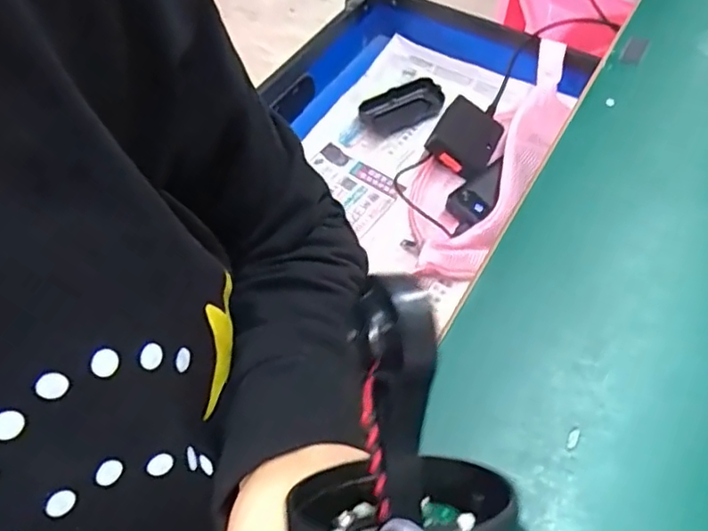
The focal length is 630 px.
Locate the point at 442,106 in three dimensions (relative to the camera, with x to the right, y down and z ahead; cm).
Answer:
(11.2, -20.1, 79.4)

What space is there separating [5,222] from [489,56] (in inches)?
28.95

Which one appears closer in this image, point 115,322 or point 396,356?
point 396,356

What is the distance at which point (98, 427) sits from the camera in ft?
0.673

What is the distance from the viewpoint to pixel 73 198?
187 millimetres

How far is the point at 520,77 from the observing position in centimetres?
80.2

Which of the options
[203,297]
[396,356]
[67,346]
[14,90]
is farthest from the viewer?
[203,297]

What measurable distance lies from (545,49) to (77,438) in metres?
0.708

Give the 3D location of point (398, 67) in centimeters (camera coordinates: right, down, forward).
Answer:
(6.0, -26.5, 83.9)

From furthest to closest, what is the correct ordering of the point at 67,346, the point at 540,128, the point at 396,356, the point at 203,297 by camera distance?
the point at 540,128 → the point at 203,297 → the point at 67,346 → the point at 396,356

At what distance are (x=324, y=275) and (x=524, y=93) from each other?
605mm

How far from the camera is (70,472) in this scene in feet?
0.667

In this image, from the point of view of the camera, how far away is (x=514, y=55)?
0.781 m

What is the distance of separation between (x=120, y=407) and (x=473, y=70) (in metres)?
0.736

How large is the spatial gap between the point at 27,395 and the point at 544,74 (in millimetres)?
724

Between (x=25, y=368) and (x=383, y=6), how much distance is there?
780 mm

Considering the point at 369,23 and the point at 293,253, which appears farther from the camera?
the point at 369,23

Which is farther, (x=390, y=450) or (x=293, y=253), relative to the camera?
(x=293, y=253)

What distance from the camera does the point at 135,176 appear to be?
20.6 cm

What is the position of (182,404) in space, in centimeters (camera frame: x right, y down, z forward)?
(-6.2, 5.0, 23.2)

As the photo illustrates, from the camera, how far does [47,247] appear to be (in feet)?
0.605

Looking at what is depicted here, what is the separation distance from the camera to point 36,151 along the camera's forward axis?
0.176m

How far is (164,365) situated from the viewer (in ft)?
0.721
